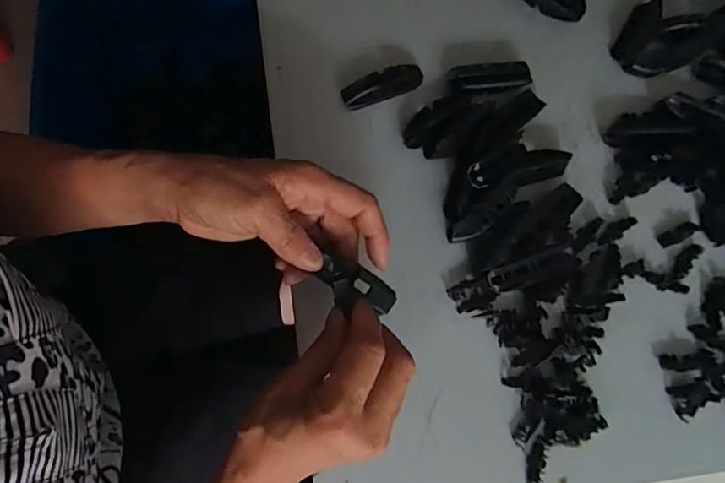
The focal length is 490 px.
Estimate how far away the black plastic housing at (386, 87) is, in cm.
41.7
